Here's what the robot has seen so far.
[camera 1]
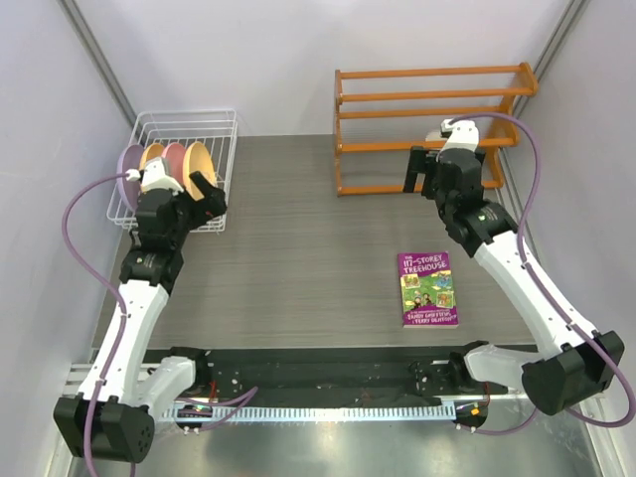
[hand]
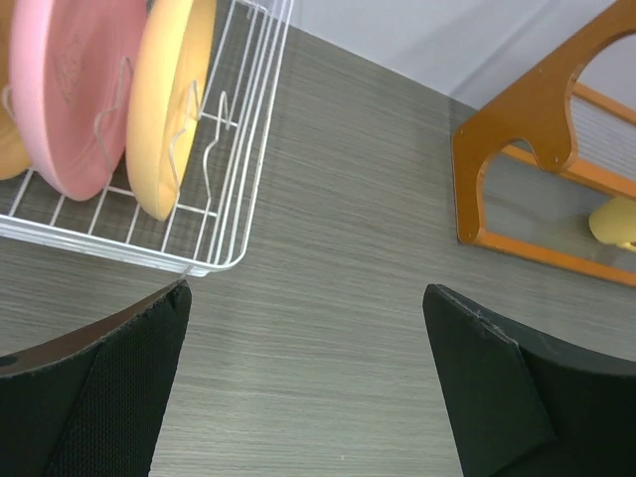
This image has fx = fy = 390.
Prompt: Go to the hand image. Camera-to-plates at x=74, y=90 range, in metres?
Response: Close to 0.286 metres.

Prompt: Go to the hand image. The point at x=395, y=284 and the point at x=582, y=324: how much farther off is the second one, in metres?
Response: 0.113 metres behind.

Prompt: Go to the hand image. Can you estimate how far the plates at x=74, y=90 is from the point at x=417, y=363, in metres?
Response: Around 0.420 metres, point to point.

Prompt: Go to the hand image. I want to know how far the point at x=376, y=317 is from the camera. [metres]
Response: Its depth is about 0.445 metres.

